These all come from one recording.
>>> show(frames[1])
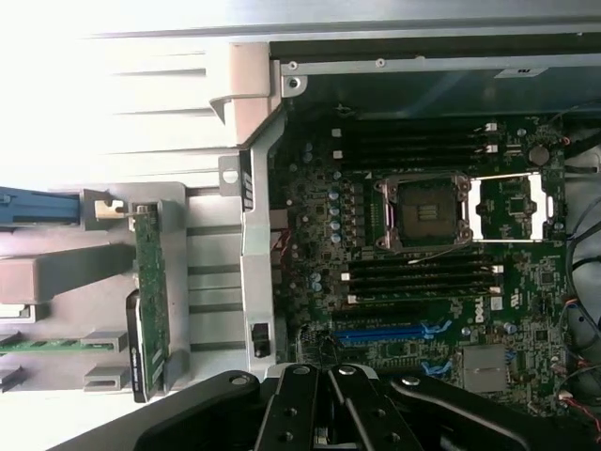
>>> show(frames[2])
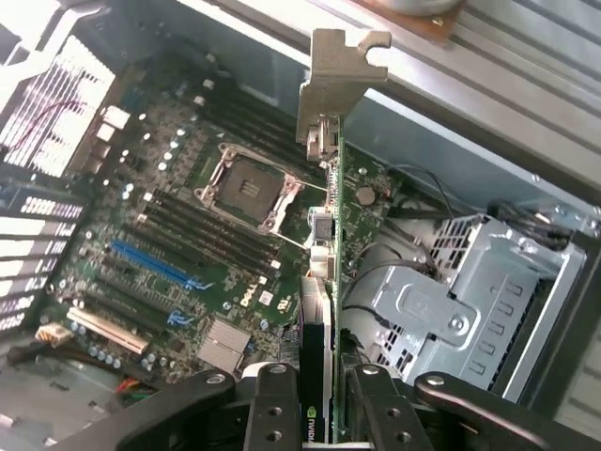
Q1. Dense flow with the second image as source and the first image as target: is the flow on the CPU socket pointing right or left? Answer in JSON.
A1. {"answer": "right"}

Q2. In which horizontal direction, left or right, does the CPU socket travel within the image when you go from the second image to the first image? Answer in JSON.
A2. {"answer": "right"}

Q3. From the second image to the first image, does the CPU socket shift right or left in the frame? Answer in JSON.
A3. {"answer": "right"}

